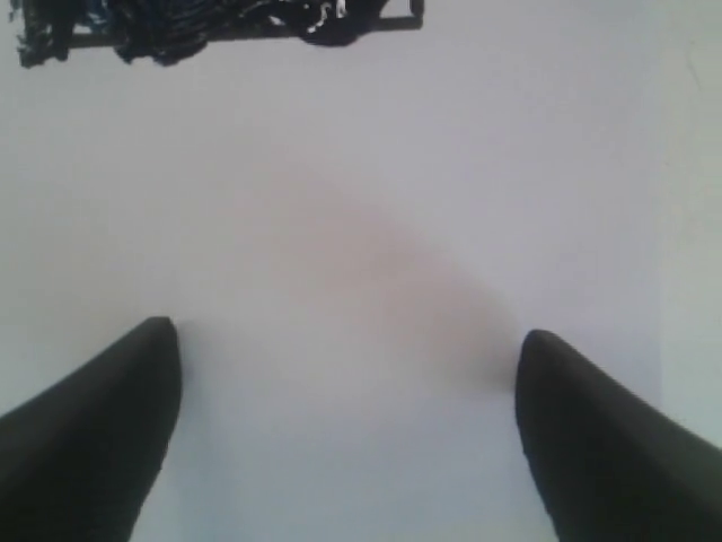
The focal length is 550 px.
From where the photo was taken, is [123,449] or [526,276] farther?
[526,276]

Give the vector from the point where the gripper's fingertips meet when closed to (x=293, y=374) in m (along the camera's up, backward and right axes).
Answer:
(0.004, -0.004, -0.014)

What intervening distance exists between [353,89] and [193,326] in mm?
62

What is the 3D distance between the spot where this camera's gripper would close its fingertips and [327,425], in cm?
1.1

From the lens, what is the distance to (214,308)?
12.2 centimetres

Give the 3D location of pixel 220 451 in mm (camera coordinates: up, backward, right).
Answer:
(-45, -124, -31)

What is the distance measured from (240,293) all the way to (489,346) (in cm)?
5.7

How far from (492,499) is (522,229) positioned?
62 mm

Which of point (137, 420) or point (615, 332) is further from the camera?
point (615, 332)

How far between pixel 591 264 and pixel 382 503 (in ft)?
0.235

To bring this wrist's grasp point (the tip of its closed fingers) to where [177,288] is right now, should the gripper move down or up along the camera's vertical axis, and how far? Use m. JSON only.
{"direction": "up", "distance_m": 0.023}

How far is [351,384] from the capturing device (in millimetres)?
125

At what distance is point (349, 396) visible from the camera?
0.125 meters

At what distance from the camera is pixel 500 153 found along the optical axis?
12.3 centimetres

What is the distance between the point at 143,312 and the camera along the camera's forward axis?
0.121m

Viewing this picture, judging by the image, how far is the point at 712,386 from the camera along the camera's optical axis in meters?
0.130

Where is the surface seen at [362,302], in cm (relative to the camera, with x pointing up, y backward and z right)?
(-1.2, -12.4, 0.1)

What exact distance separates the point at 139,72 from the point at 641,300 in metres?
0.121

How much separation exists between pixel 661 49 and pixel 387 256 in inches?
3.00

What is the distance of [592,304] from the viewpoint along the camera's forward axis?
127mm

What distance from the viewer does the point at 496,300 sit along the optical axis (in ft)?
0.412

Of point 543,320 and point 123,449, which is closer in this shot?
point 123,449

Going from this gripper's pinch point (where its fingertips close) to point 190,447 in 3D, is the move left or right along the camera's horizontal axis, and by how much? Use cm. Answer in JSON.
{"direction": "left", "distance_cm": 3.7}

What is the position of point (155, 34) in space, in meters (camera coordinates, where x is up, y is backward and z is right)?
(0.045, -0.118, -0.043)

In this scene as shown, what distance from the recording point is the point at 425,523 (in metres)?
0.127
